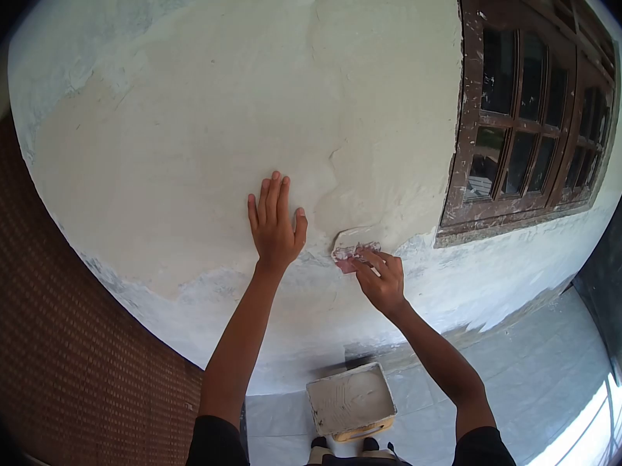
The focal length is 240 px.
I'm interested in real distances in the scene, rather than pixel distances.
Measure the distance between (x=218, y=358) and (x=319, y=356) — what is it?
0.652 metres

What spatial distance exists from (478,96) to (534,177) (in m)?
0.399

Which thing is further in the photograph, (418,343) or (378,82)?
(418,343)

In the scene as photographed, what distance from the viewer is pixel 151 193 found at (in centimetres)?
35.1

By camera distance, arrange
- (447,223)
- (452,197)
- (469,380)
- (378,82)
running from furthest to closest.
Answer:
(447,223) → (452,197) → (469,380) → (378,82)

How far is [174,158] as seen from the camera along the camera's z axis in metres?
0.319

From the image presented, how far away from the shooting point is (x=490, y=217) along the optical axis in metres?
0.529

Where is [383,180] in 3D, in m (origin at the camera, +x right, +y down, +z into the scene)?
(0.127, -0.092, 0.397)

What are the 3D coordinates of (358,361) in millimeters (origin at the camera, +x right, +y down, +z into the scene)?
(224, 620, 1011)

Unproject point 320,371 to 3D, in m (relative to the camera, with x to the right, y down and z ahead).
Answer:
(0.041, 0.693, 1.049)

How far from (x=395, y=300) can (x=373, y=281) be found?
0.194 ft

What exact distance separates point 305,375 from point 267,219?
39.78 inches

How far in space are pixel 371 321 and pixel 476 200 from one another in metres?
0.508

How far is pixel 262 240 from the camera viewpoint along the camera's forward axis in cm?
41.5

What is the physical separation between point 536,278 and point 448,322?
61.2 centimetres

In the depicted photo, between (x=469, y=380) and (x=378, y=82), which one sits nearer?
(x=378, y=82)

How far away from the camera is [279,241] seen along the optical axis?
399mm

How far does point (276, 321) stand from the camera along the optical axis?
0.649 m

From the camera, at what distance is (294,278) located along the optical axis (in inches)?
21.13

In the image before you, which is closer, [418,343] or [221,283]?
[418,343]

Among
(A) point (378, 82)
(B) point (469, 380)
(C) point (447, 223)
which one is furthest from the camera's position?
(C) point (447, 223)

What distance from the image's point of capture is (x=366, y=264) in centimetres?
44.8

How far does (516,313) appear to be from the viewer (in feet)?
3.695
